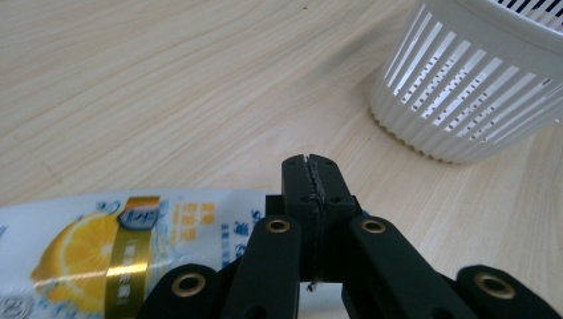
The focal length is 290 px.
Q: How far off is point (116, 97) from point (310, 27) in cm?
A: 17.7 cm
Q: Could you tell me how far apart point (363, 73) and point (114, 118) really are in cm?
A: 19.2 cm
Q: How far does point (214, 29) lie from the point of view of this shot in cm?
A: 24.2 cm
Q: camera to point (136, 100) distance pls
Use cm.
A: 19.1 cm
